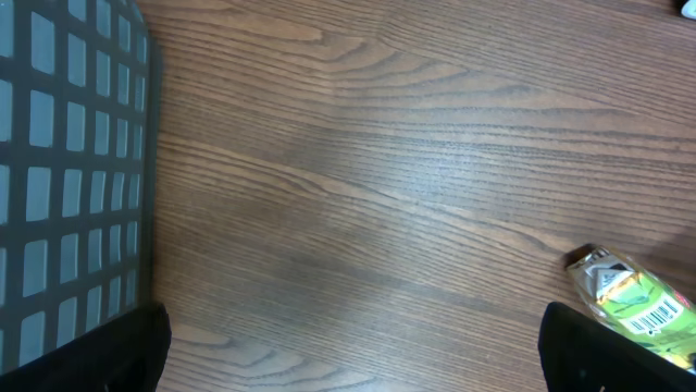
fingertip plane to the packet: 127mm
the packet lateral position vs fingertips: right by 214mm
